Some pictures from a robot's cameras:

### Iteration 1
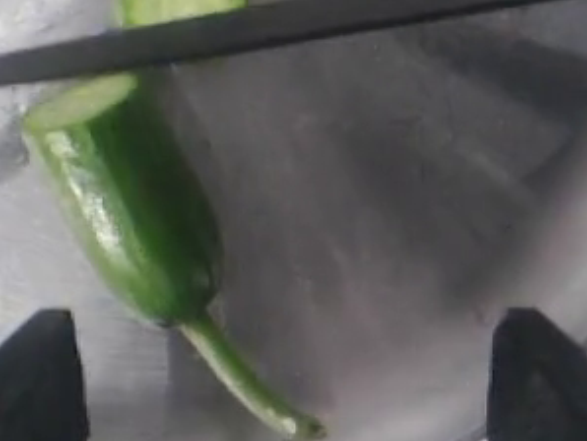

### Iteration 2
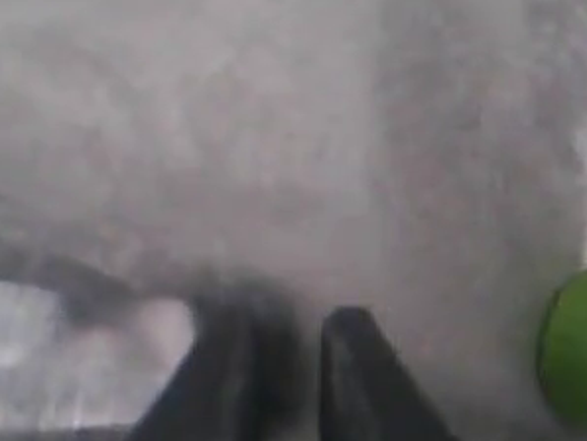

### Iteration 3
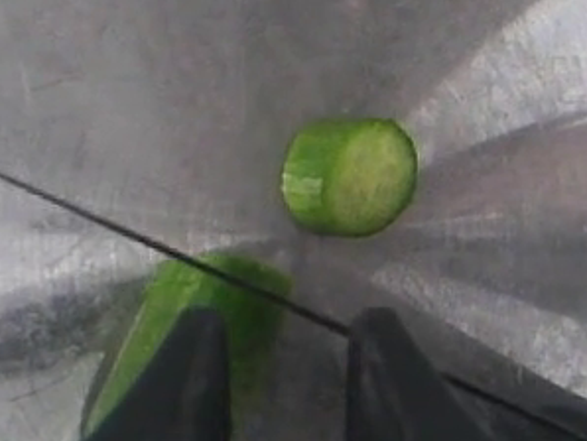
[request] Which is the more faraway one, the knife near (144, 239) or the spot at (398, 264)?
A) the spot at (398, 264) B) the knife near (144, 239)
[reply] A) the spot at (398, 264)
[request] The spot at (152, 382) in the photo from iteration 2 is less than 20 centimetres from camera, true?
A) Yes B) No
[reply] A) Yes
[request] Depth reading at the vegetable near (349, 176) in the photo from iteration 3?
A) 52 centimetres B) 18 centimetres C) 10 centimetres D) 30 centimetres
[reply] B) 18 centimetres
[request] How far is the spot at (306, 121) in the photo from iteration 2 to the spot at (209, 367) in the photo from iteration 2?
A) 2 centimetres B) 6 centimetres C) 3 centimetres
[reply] C) 3 centimetres
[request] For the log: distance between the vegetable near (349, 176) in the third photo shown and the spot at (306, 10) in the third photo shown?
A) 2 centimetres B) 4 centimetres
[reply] B) 4 centimetres
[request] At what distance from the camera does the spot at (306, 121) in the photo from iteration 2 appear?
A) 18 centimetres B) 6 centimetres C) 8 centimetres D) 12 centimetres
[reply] D) 12 centimetres
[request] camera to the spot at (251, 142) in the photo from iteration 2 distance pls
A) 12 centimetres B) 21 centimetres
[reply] A) 12 centimetres
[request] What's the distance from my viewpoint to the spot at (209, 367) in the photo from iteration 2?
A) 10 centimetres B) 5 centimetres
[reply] A) 10 centimetres
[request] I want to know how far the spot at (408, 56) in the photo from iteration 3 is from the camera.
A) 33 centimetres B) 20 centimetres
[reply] B) 20 centimetres
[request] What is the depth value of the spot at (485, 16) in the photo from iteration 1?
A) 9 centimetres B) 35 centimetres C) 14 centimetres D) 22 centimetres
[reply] D) 22 centimetres
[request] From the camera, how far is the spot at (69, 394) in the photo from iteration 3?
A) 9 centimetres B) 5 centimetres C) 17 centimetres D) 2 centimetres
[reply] C) 17 centimetres
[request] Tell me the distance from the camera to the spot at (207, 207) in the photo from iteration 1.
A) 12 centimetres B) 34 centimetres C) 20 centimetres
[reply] C) 20 centimetres
